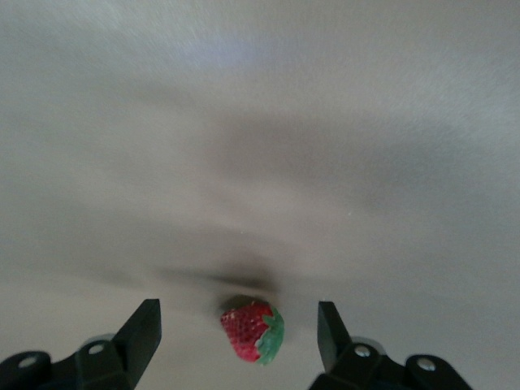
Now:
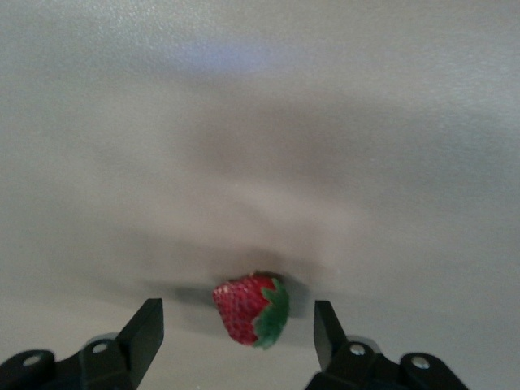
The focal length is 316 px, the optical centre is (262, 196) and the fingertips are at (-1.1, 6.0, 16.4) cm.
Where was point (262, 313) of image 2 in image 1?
[264, 336]
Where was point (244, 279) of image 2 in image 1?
[247, 306]
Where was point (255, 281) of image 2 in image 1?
[257, 309]
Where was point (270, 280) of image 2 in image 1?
[269, 308]
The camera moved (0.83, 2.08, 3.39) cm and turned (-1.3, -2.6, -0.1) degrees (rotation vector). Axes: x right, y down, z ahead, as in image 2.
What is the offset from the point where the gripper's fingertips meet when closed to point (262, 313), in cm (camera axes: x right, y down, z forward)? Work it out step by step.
Match in image 1: (264, 336)
Lens distortion: small
With the camera's turn undone = (264, 336) rotated by (1.3, 2.6, 0.1) degrees = (278, 328)
Disparity in x = 278 - 262 = 16 px
Pixels from centre = 278 - 262 = 16 px
Depth = (focal length * move right - pixels from centre * move ahead) / disparity = (316 * 0.83 - 16 * 3.39) / 16 = (262.28 - 54.24) / 16 = 208.04 / 16 = 13.0 cm
Right of the camera = (x - centre x) * depth / focal length = (262 - 262) * 13.0 / 316 = 0.0 cm
Down from the camera = (y - centre y) * depth / focal length = (313 - 196) * 13.0 / 316 = 4.8 cm
Offset = (right, down, depth) - fingertips = (0.0, 4.8, 13.0) - (-1.1, 6.0, 16.4) = (1.1, -1.2, -3.4) cm
Between the fingers? maybe
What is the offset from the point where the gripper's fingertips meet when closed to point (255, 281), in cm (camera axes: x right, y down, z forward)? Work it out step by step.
Match in image 1: (257, 309)
Lens distortion: small
With the camera's turn undone = (257, 309) rotated by (1.3, 2.6, 0.1) degrees = (271, 301)
Disparity in y = 301 - 281 = 20 px
Pixels from centre = 301 - 196 = 105 px
Depth = (focal length * move down - pixels from centre * move ahead) / disparity = (316 * 2.08 - 105 * 3.39) / 20 = (657.28 - 355.95) / 20 = 301.33 / 20 = 15.1 cm
Right of the camera = (x - centre x) * depth / focal length = (255 - 262) * 15.1 / 316 = -0.3 cm
Down from the camera = (y - centre y) * depth / focal length = (281 - 196) * 15.1 / 316 = 4.1 cm
Offset = (right, down, depth) - fingertips = (-0.3, 4.1, 15.1) - (-1.1, 6.0, 16.4) = (0.8, -1.9, -1.3) cm
Between the fingers? no
